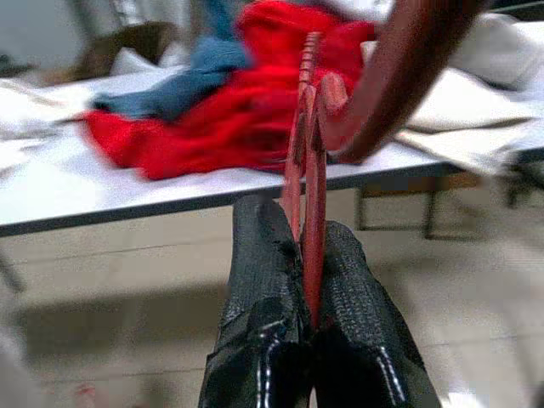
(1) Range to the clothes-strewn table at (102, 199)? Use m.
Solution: 0.368
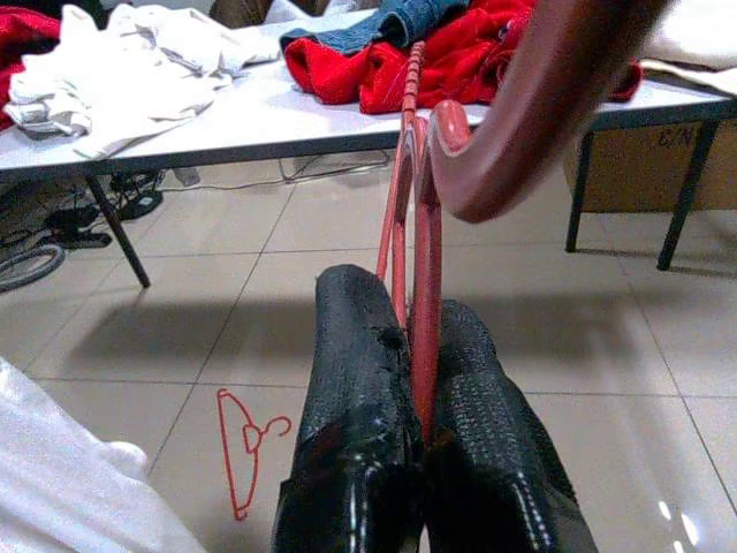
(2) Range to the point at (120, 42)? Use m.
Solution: 0.664
